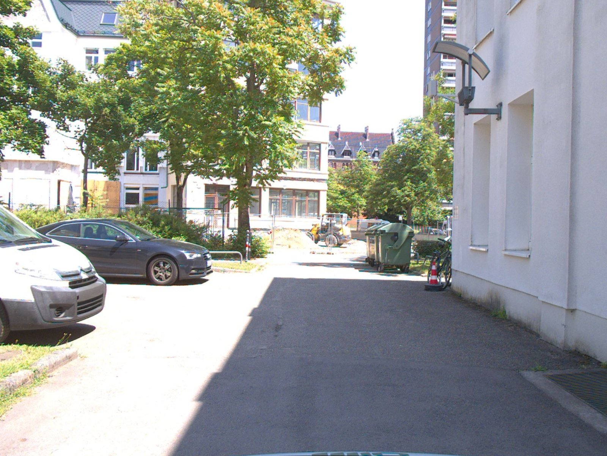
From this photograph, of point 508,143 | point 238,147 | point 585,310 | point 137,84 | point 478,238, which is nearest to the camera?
point 585,310

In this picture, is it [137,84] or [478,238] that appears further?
[137,84]

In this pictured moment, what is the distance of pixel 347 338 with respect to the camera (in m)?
7.95

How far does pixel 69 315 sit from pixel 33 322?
1.41ft

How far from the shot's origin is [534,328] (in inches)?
333

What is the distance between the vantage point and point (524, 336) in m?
8.03

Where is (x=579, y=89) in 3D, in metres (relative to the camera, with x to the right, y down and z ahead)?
(3.23, -1.55, 7.05)

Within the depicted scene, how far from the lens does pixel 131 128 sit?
23.4 metres

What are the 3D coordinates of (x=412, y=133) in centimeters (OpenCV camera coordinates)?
(1173, -967, 6521)

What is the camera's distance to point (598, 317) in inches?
260

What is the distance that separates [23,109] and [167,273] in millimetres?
12997

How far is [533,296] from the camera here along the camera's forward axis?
856cm

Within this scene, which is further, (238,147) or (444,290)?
(238,147)

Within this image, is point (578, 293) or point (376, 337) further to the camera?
point (376, 337)

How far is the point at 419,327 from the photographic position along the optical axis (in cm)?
859

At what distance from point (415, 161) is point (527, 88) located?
5679cm

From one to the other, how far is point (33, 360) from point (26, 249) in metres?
1.94

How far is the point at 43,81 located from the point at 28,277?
1648 centimetres

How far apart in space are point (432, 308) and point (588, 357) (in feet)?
13.1

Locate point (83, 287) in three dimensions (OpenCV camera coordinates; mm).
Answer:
(-2758, 712, 7801)

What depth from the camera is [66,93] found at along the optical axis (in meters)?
22.2

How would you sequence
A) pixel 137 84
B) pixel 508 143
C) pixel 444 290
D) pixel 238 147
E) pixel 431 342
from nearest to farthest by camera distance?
pixel 431 342 < pixel 508 143 < pixel 444 290 < pixel 238 147 < pixel 137 84

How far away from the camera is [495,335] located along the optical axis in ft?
26.4
